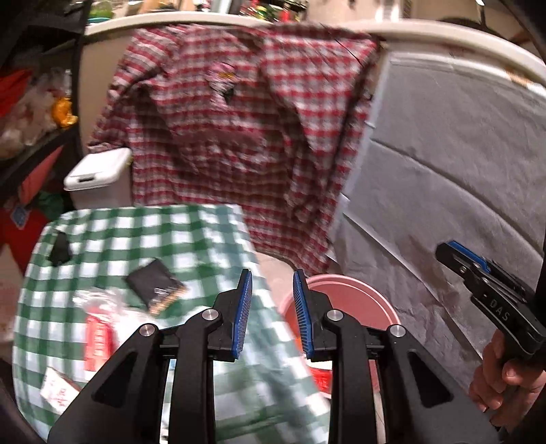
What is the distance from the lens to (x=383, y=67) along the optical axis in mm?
326

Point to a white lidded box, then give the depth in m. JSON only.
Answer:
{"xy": [99, 177], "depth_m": 0.409}

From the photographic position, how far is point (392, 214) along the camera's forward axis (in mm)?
375

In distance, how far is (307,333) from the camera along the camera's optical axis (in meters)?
0.071

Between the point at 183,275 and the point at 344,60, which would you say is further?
the point at 344,60

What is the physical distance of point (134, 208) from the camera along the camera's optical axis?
381 millimetres

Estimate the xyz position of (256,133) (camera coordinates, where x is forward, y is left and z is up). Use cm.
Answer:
(55.5, 4.8, 25.0)

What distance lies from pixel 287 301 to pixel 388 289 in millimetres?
226

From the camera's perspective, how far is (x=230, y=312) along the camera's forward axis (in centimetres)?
8.2

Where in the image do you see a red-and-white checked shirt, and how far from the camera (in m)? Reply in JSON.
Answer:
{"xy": [239, 129], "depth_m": 0.560}

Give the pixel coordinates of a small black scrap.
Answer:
(59, 249)

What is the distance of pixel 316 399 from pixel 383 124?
0.496 metres

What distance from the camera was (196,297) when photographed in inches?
10.68

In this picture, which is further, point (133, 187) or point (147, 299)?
point (133, 187)

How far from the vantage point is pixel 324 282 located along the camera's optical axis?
0.397 metres

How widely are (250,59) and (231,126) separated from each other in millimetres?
212

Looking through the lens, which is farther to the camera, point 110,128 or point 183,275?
point 110,128

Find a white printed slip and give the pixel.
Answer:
(58, 388)

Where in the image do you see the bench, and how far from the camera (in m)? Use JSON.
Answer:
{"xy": [112, 232], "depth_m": 0.318}

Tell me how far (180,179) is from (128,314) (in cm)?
61.1

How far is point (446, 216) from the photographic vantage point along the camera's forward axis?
26.6 centimetres

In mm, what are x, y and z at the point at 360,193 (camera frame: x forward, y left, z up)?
(451, -201, 66)
